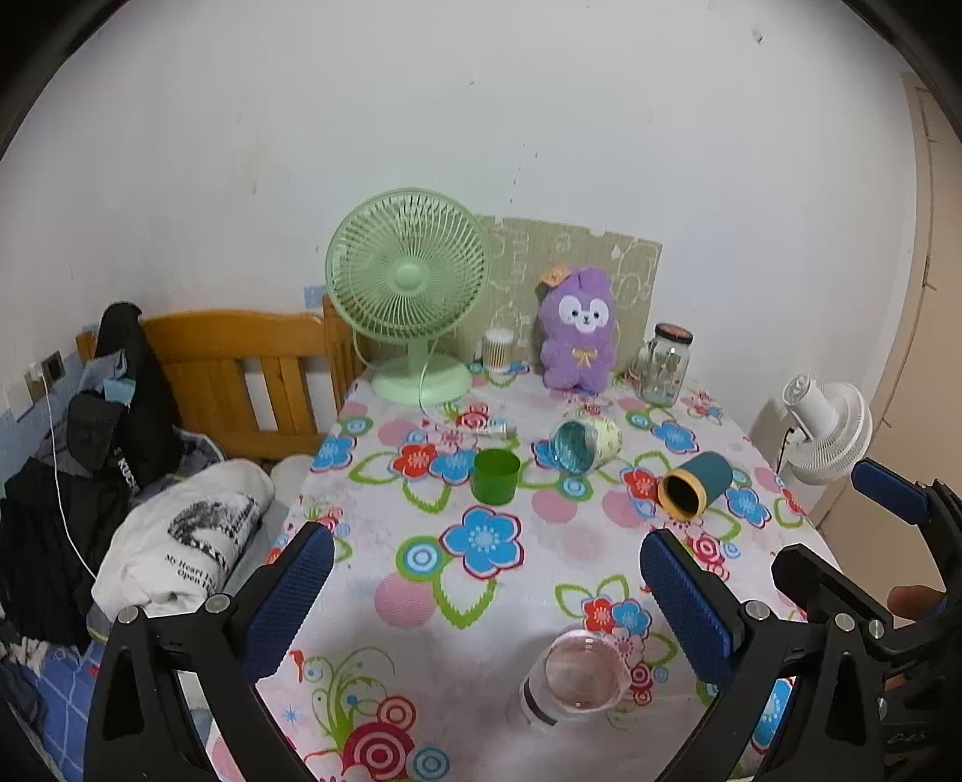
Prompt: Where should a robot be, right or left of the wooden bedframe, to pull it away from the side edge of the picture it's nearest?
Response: right

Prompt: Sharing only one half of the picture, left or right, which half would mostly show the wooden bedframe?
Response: left

